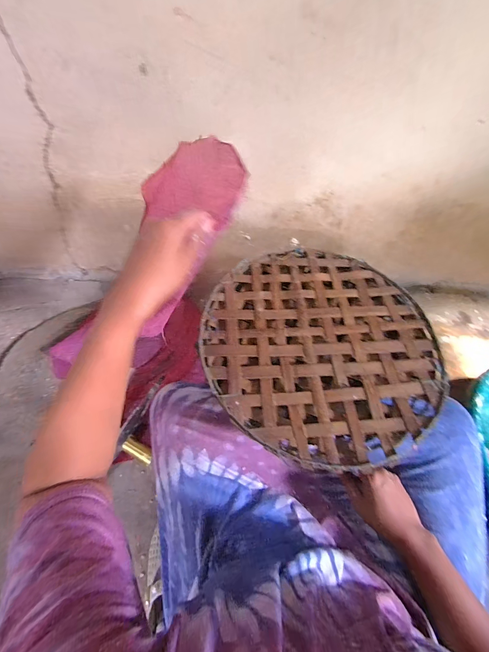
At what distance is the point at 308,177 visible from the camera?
625 mm

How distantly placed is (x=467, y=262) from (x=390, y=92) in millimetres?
534

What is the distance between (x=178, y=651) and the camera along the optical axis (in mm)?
197

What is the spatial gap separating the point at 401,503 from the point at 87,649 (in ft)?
1.414

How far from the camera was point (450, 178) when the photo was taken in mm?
601

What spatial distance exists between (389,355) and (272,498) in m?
0.314

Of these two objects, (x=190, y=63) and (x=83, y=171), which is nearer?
(x=190, y=63)

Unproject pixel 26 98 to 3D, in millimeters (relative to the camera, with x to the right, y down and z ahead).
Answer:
(-418, -439, 516)

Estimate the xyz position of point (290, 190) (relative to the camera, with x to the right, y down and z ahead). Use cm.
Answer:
(11.1, -32.7, 65.1)

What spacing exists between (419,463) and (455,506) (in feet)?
0.218

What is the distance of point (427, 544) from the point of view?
1.352 ft

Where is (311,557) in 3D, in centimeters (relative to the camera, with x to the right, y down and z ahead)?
(8.7, 29.7, 38.5)

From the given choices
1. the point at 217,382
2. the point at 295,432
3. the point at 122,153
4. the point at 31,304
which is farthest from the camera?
the point at 31,304

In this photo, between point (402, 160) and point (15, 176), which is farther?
point (15, 176)

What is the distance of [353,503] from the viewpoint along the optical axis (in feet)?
1.540

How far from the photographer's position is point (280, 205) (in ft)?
2.241

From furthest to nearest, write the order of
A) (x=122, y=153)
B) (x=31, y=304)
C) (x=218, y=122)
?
(x=31, y=304)
(x=122, y=153)
(x=218, y=122)

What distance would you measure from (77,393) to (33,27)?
0.604 metres

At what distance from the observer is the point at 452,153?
0.564m

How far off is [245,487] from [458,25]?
825 mm

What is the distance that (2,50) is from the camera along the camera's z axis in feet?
1.504

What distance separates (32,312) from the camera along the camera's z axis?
92.4 centimetres

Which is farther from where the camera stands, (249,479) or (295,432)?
(249,479)
